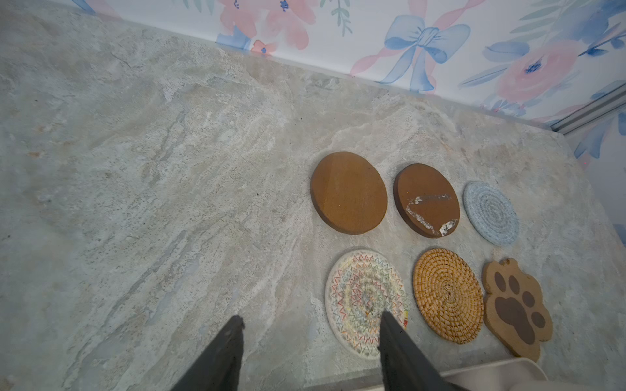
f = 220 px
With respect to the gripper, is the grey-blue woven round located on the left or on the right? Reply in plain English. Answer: Right, as far as I can tell.
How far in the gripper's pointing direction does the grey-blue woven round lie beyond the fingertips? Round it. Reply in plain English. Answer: Still 0.24 m.
